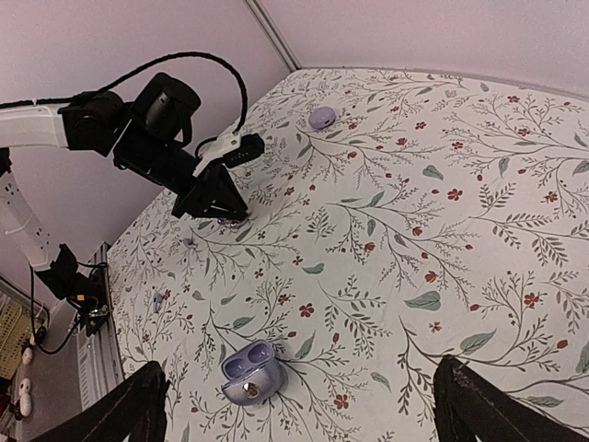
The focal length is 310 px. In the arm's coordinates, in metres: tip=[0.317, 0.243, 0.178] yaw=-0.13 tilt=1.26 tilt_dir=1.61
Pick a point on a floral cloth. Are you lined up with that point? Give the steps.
Floral cloth: pixel (414, 234)
Spot straight below the gripper: (403, 421)
Error right in the picture ≈ 0.047 m
Error up in the picture ≈ 0.175 m
Picture right, in the arm's axes = (cos(yaw), sin(yaw)) = (cos(-0.13), sin(-0.13)) = (0.992, -0.130)
Picture up, in the arm's axes = (-sin(yaw), cos(yaw)) = (0.130, 0.992)
Move = error right × picture right + error up × picture up = 0.047 × (0.992, -0.130) + 0.175 × (0.130, 0.992) = (0.069, 0.167) m
New position = tip + move = (0.317, 0.243) + (0.069, 0.167) = (0.386, 0.410) m
Distance to move = √(0.069² + 0.167²) = 0.181 m
Lined up (within 0.02 m)? 0.181 ≥ 0.02, so no
